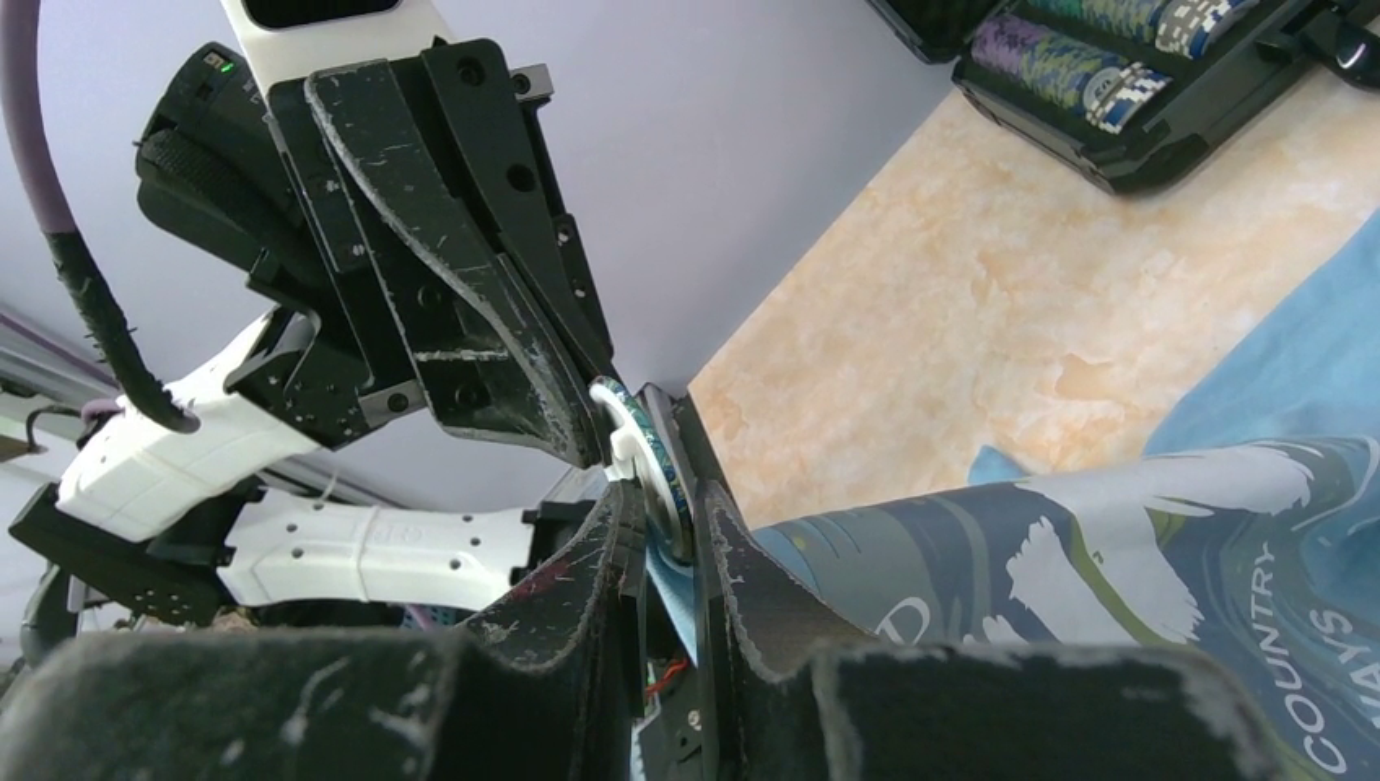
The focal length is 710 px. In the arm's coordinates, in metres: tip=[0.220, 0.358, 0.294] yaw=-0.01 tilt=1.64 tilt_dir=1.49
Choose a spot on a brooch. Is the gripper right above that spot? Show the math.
Brooch: at (653, 462)
Going straight down, the gripper lands at: (671, 492)
Gap right in the picture ≈ 0.006 m, ignoring height (the point only appears left of the landing spot because of the viewpoint)
Gap up in the picture ≈ -0.001 m
Picture right, in the arm's axes = (cos(yaw), sin(yaw)) = (cos(-0.01), sin(-0.01)) = (1.000, -0.010)
Picture up, in the arm's axes = (-sin(yaw), cos(yaw)) = (0.010, 1.000)
Move = gap right · picture right + gap up · picture up = 0.006 · (1.000, -0.010) + (-0.001) · (0.010, 1.000) = (0.006, -0.001) m
New position = tip + move = (0.220, 0.358) + (0.006, -0.001) = (0.226, 0.357) m
Distance to move = √(0.006² + (-0.001)²) = 0.006 m
Lined up (within 0.02 m)? 0.006 < 0.02, so yes
